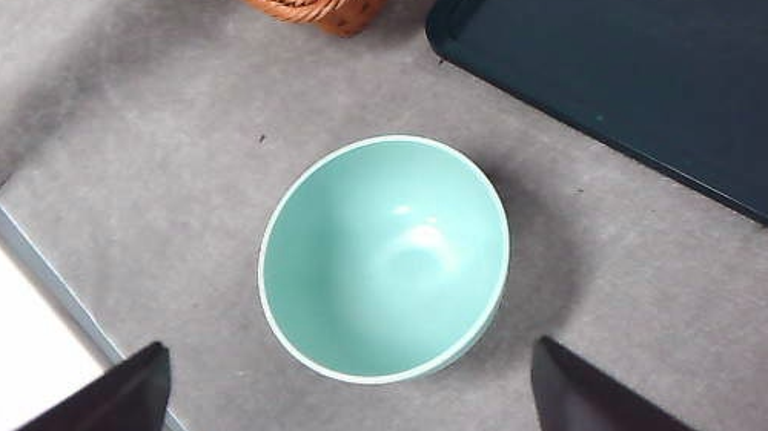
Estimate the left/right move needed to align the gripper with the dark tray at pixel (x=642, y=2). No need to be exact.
6 in right.
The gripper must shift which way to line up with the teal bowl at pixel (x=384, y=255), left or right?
Right.
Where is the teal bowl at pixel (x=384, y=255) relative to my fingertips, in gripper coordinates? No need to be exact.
1 in right, 4 in down, 9 in forward.
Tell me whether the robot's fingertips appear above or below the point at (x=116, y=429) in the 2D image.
Above.
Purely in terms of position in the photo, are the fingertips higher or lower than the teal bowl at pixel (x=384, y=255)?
Lower.
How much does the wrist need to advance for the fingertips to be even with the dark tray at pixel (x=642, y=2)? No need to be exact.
Approx. 11 in.
